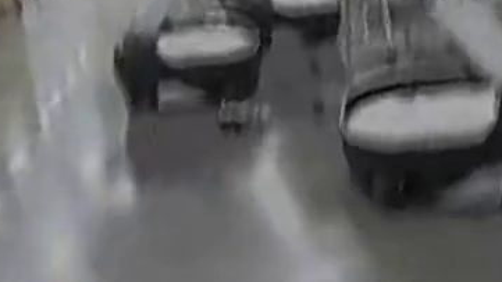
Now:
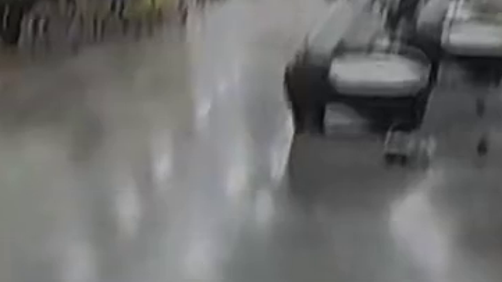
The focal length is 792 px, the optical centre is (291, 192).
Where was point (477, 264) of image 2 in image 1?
[324, 222]
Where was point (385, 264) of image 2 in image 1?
[234, 233]
